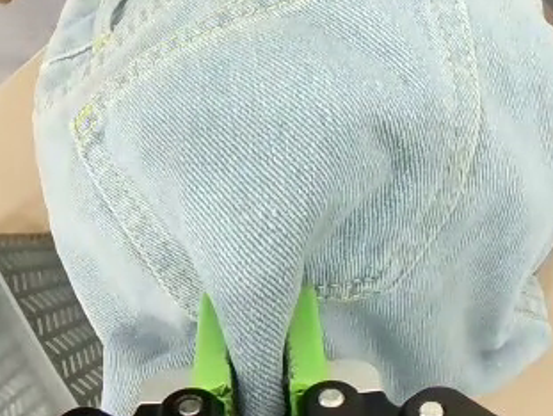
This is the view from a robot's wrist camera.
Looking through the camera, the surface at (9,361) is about 553 mm away.
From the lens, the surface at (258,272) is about 127 mm away.
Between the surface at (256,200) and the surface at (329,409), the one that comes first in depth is the surface at (329,409).
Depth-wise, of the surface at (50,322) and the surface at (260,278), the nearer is the surface at (260,278).
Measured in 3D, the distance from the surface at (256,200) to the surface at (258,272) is 14 mm.
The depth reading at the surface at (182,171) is 130 mm.
